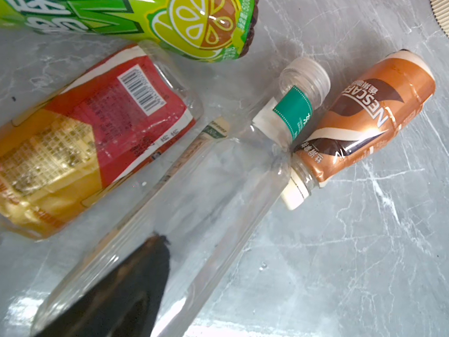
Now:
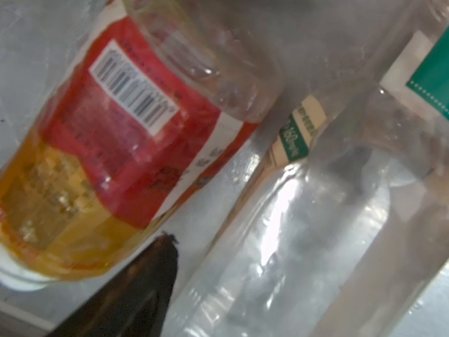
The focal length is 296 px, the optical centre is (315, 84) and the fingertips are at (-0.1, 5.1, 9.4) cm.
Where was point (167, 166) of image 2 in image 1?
[149, 135]
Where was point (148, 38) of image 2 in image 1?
[157, 67]
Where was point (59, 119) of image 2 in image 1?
[85, 102]
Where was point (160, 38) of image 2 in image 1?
[161, 68]
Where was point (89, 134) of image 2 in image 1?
[106, 112]
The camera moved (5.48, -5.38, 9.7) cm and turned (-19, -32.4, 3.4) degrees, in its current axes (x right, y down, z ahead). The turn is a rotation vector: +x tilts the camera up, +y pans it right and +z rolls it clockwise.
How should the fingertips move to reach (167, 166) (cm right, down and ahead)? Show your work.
In image 1: (149, 135)
Lens distortion: small
Without the rotation = (149, 135) rotated by (19, 32.4, -3.4) degrees = (333, 37)
Disparity in x = 333 - 167 = 166 px
Pixels from centre = 333 - 315 = 18 px
Depth = (focal length × move right - pixels from centre × move ahead) / disparity = (296 × 5.48 - 18 × 9.7) / 166 = (1622.08 - 174.6) / 166 = 1447.48 / 166 = 8.7 cm
Right of the camera ≈ -4.3 cm
Down from the camera ≈ 2.2 cm
From the fingertips = (right, down, depth) - fingertips = (-4.3, 2.2, 8.7) - (-0.1, 5.1, 9.4) = (-4.2, -2.9, -0.7) cm
Between the fingers? no
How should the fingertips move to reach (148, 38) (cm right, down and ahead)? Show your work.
In image 1: (157, 67)
Lens distortion: small
Without the rotation = (157, 67) rotated by (19, 32.4, -3.4) degrees = (331, -27)
Disparity in x = 331 - 148 = 183 px
Pixels from centre = 331 - 315 = 16 px
Depth = (focal length × move right - pixels from centre × move ahead) / disparity = (296 × 5.48 - 16 × 9.7) / 183 = (1622.08 - 155.2) / 183 = 1466.88 / 183 = 8.0 cm
Right of the camera = (x - centre x) × depth / focal length = (148 - 315) × 8.0 / 296 = -4.5 cm
Down from the camera = (y - centre y) × depth / focal length = (38 - 84) × 8.0 / 296 = -1.2 cm
From the fingertips = (right, down, depth) - fingertips = (-4.5, -1.2, 8.0) - (-0.1, 5.1, 9.4) = (-4.4, -6.3, -1.4) cm
Between the fingers? no
